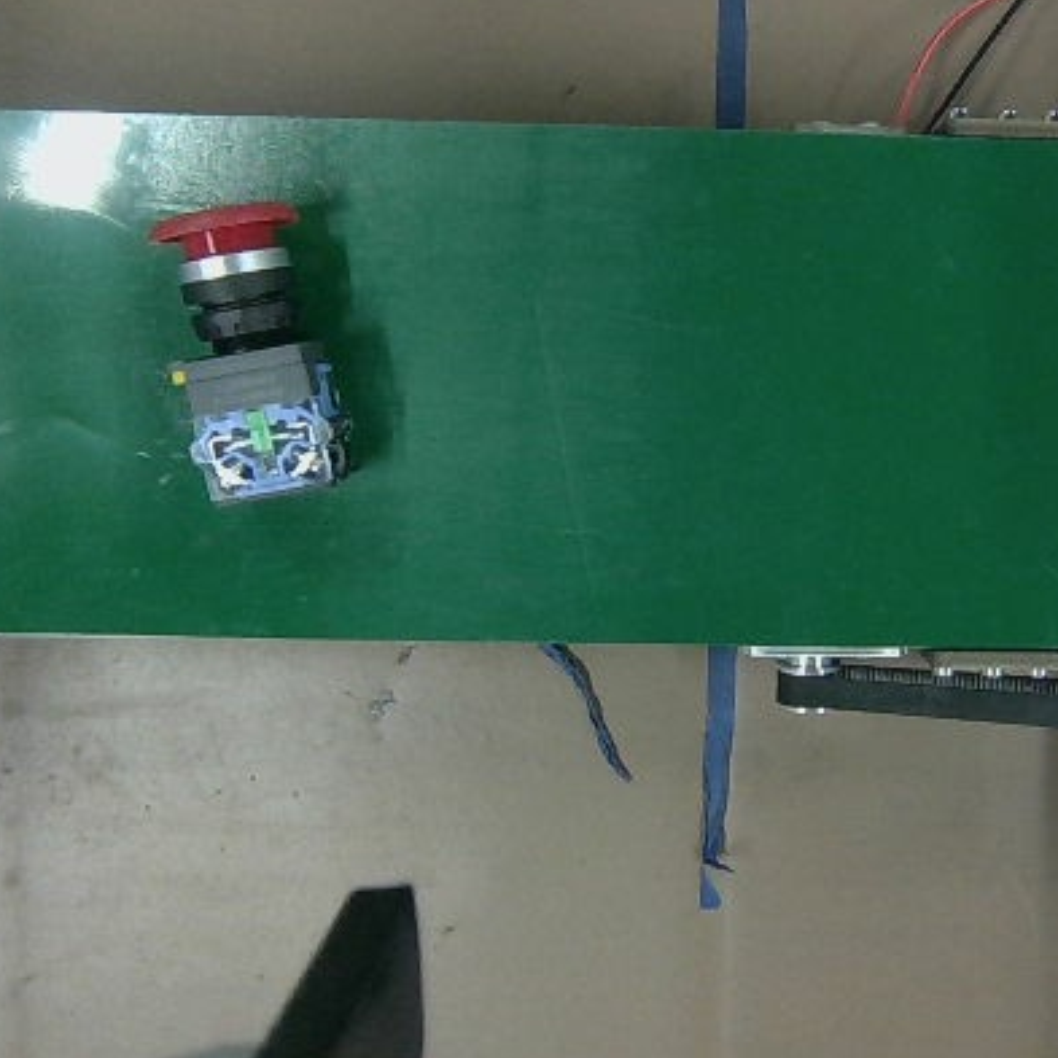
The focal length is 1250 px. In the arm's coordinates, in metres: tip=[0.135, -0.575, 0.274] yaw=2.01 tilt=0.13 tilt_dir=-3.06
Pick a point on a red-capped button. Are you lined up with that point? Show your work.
Red-capped button: pixel (230, 230)
Where the gripper would land: (703, 632)
Error right in the image ≈ -0.129 m
Error up in the image ≈ 0.125 m
Image right, in the arm's axes = (cos(yaw), sin(yaw)) = (cos(2.01), sin(2.01)) = (-0.425, 0.905)
Image up, in the arm's axes = (-sin(yaw), cos(yaw)) = (-0.905, -0.425)
Move = error right × image right + error up × image up = -0.129 × (-0.425, 0.905) + 0.125 × (-0.905, -0.425) = (-0.058, -0.170) m
Target = tip + move = (0.135, -0.575) + (-0.058, -0.170) = (0.077, -0.745) m
Distance to move = √((-0.058)² + (-0.170)²) = 0.180 m
Lined up (within 0.02 m)? 0.180 ≥ 0.02, so no
